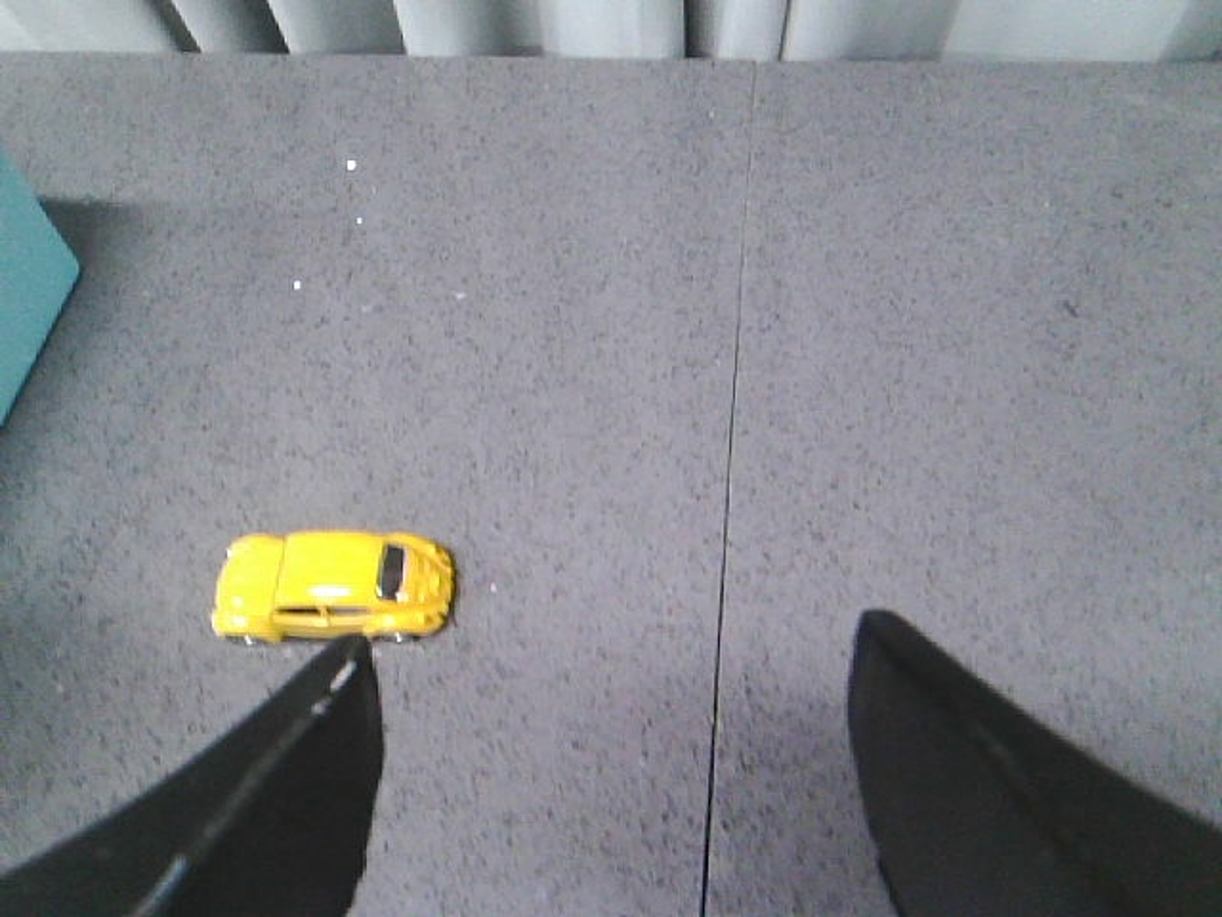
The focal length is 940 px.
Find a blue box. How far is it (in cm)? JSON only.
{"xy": [29, 306], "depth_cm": 50.4}
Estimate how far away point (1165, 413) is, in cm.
45.3
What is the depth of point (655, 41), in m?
0.592
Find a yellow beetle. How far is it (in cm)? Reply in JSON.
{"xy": [335, 587], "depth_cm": 40.2}
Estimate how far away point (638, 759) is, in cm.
39.1
